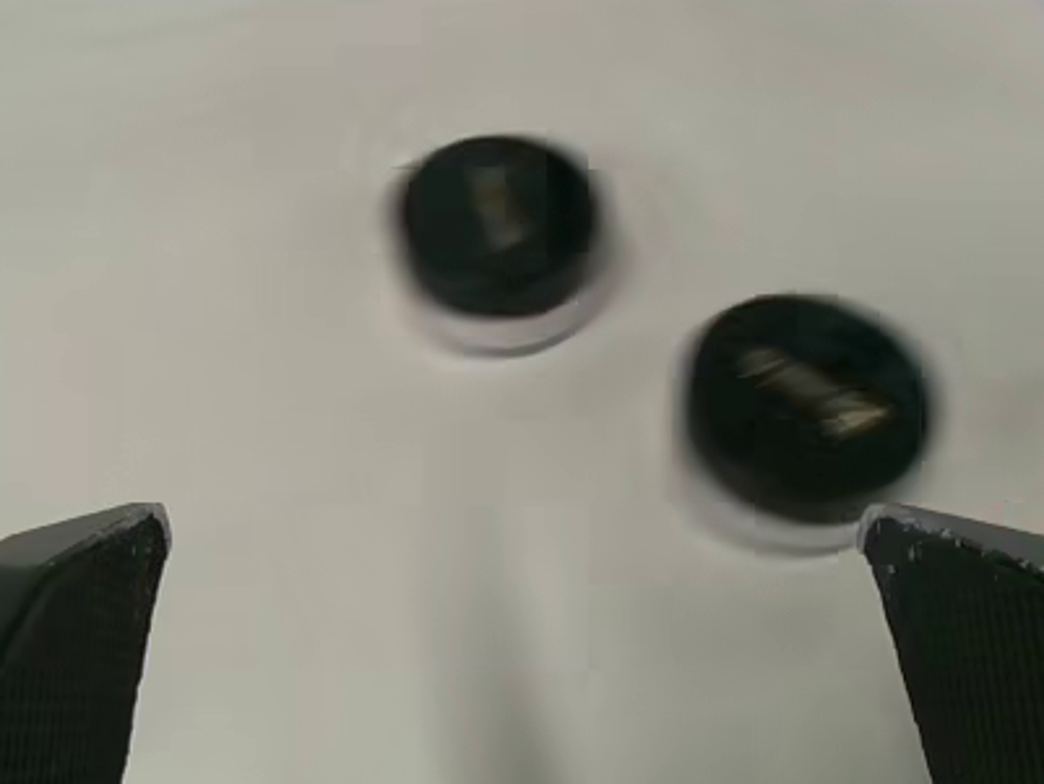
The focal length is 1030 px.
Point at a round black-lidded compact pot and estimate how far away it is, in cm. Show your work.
Location: (805, 397)
Opposite edges: (791, 550), (819, 297)
Apparent span = sqrt((819 - 791)^2 + (550 - 297)^2) = 255 px
Real span: about 5.4 cm
Depth = focal length * real span / apparent span = 1030 * 5.4 / 255 = 21.8 cm
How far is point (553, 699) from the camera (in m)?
0.20
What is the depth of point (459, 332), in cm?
25.0
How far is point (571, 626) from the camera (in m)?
0.20
